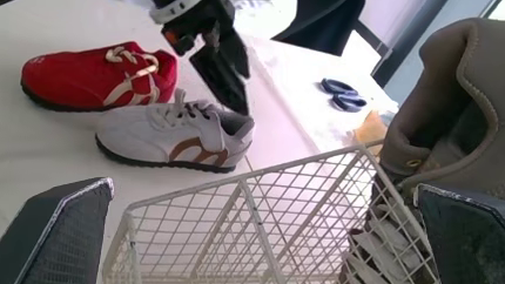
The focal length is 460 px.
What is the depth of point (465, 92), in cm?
22.4
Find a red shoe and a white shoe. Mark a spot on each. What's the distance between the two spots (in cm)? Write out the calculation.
Red shoe: pixel (102, 79), depth: about 47.0 cm
White shoe: pixel (183, 134), depth: about 45.2 cm
Gap in the image plane: about 10.2 cm
Depth gap = 47.0 - 45.2 = 1.8 cm
Straight-line distance = sqrt(gap in the image plane^2 + depth gap^2) = sqrt(10.2^2 + 1.8^2) = 10.4 cm
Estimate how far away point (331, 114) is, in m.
0.724
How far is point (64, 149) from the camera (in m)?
0.445
